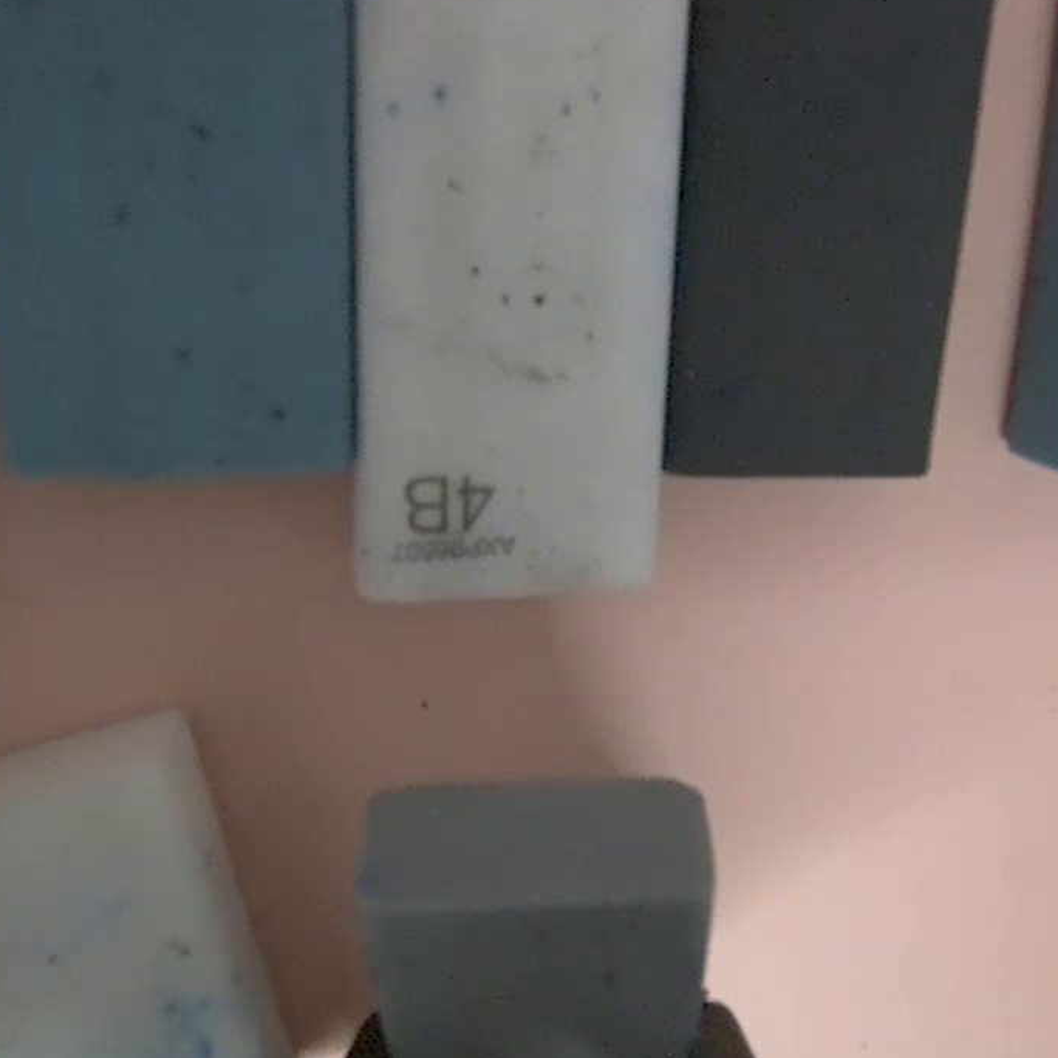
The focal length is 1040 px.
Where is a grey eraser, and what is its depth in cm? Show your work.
Pixel: (537, 897)
Endpoints: (377, 995), (702, 985)
Apparent size = √((702 − 377)² + (995 − 985)²) = 325 px
Physical size ≈ 2.4 cm
Depth = focal length × physical size / apparent size = 1040 × 2.4 / 325 = 7.7 cm
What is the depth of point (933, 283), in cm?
8.2
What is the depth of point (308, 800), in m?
0.09
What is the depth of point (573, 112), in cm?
7.3
